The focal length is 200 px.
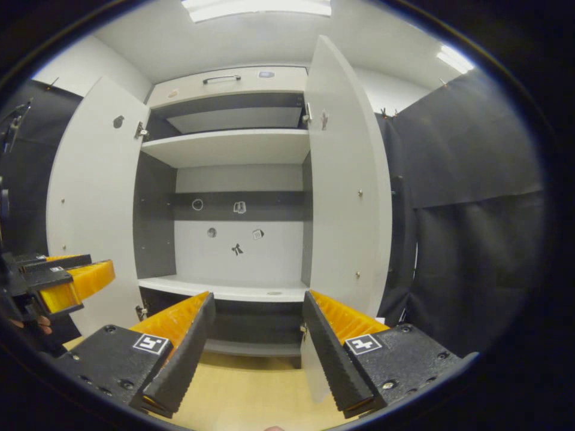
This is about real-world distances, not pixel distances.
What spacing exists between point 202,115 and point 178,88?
0.491 ft

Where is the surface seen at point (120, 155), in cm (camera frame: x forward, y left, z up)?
(32.3, 40.9, 18.1)

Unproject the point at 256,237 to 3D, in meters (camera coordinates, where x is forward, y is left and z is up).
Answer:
(0.716, 0.116, -0.094)

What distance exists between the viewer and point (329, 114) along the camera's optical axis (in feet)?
0.889

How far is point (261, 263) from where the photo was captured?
2.345 ft

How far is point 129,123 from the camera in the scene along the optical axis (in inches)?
12.66

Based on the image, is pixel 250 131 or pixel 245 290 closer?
pixel 250 131

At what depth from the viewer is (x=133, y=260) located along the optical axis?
38.7cm

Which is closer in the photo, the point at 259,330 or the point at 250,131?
the point at 250,131

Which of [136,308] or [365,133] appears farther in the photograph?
[136,308]

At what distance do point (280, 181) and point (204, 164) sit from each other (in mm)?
299

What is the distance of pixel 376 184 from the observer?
0.166m

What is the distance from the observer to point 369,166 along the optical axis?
175 millimetres

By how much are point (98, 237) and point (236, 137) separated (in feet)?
1.415

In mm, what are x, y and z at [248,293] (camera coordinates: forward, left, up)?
(455, 97, -232)

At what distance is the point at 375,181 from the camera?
0.166m

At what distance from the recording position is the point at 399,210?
989mm

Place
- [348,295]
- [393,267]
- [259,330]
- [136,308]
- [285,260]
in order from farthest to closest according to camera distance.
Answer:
1. [393,267]
2. [285,260]
3. [259,330]
4. [136,308]
5. [348,295]

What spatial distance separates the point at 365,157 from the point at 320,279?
0.855 ft

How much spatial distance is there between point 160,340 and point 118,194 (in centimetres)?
47.4

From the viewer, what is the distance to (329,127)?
0.922 feet

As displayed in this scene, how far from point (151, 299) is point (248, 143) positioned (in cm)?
61.0

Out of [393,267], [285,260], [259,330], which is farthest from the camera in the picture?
[393,267]
